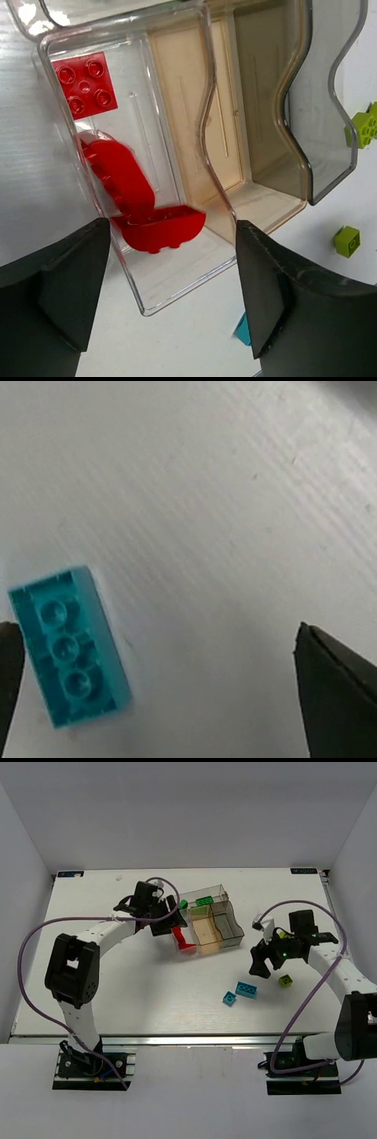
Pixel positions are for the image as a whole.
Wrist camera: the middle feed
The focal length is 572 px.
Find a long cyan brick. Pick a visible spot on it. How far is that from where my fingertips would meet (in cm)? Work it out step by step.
Where the fingertips would meet: at (158, 637), depth ≈ 14.9 cm
Long cyan brick: at (69, 645), depth ≈ 24.7 cm
Forward = object depth - fingertip depth = 24.7 - 14.9 = 9.8 cm
Right of the fingertips ≈ -4.3 cm
Down from the fingertips ≈ 1.4 cm
Distance = √(forward² + right² + down²) = √(9.8² + (-4.3)² + 1.4²) = 10.8 cm
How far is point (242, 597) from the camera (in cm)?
25.0
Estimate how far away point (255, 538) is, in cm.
24.7
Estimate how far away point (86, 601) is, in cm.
24.7
